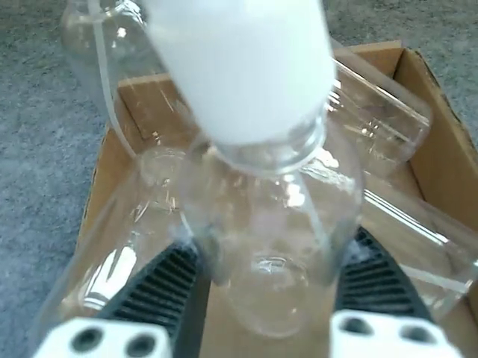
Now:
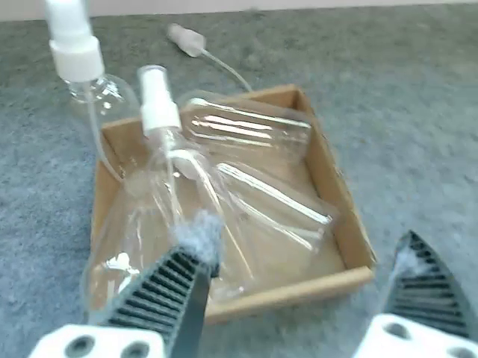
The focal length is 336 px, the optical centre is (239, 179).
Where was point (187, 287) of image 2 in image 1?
on the gripper
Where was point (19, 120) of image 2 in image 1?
[29, 80]
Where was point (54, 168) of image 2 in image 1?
[60, 140]
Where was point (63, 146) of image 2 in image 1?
[74, 114]
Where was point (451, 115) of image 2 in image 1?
out of view
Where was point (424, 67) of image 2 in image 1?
out of view
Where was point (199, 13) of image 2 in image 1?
out of view
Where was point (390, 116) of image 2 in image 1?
out of view
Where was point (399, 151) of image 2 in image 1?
out of view
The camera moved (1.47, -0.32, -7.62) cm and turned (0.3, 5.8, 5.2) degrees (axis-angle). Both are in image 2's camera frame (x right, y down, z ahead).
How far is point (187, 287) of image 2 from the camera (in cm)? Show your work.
Same point in image 1: it moves with the camera, so can't triangulate
Depth by eye ≈ 10.2 cm
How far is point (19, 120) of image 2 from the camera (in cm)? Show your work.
Same point in image 1: (29, 80)
Lens distortion: small
With the camera's turn undone = (29, 80) rotated by (-0.3, -5.8, -5.2) degrees = (-30, 97)
Shift in x = -30 − 19 = -49 px
Pixels from centre = -30 − 239 = -269 px
Depth = (focal length × move right − pixels from centre × move ahead) ÷ shift = (336 × 1.47 − (-269) × (-7.62)) ÷ (-49) = (493.92 − 2049.78) ÷ (-49) = -1555.86 ÷ (-49) = 31.8 cm
